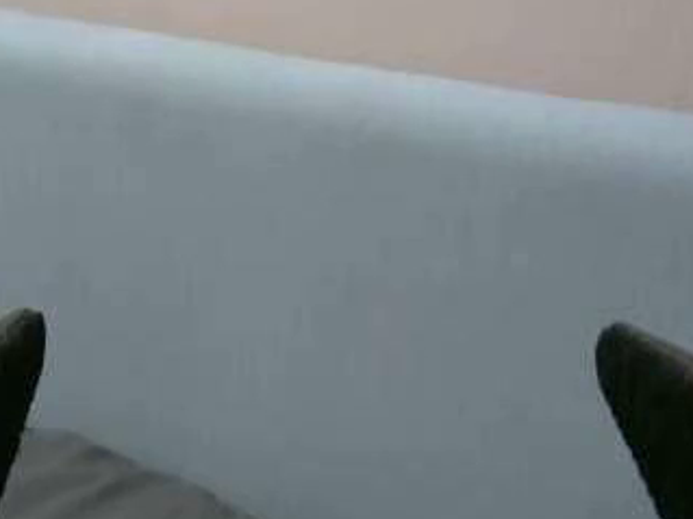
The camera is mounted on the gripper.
pixel (639, 114) depth from viewpoint: 0.651m
Euclidean pixel (639, 114)–pixel (90, 192): 0.553m
distance between pixel (398, 389) and pixel (353, 274): 0.098m
